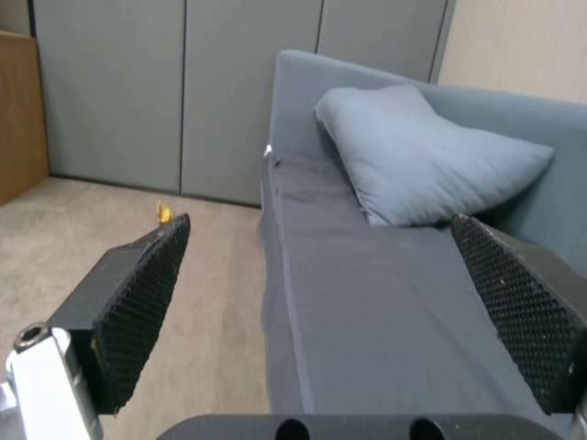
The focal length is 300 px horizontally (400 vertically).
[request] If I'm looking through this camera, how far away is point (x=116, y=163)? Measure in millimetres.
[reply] That's 1309 mm.
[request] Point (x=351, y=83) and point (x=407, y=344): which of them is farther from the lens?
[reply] That would be point (x=351, y=83).
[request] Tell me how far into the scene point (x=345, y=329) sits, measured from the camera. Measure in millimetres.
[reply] It's roughly 360 mm from the lens.
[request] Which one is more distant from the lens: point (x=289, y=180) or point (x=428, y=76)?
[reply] I think point (x=428, y=76).
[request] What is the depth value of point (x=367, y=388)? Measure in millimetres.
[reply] Point (x=367, y=388) sits about 295 mm away.
